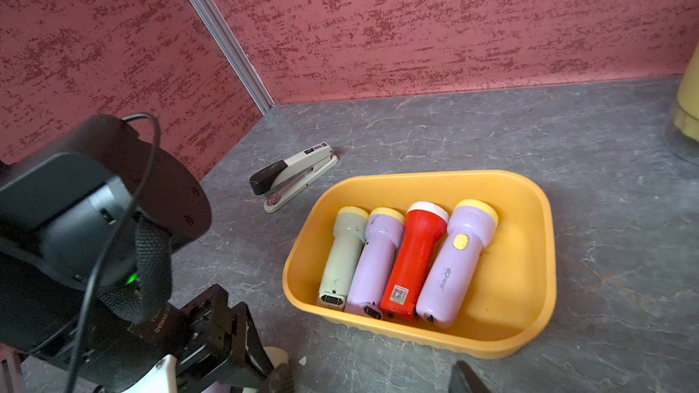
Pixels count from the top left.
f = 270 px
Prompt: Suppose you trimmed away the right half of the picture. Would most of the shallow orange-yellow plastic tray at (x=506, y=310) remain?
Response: No

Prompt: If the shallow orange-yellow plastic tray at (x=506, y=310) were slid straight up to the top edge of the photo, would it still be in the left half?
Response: No

